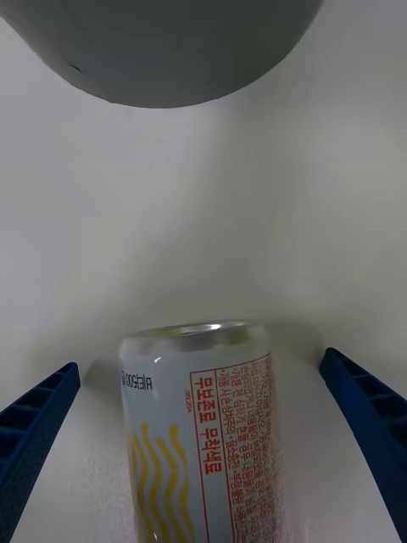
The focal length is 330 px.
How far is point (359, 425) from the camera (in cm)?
11.1
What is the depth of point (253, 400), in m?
0.096
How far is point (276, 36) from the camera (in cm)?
13.1
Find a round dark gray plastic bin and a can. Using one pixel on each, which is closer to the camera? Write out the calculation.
Round dark gray plastic bin: pixel (162, 47), depth ≈ 11.6 cm
Can: pixel (199, 433), depth ≈ 9.0 cm
Comparison: 9.0 < 11.6
Answer: can
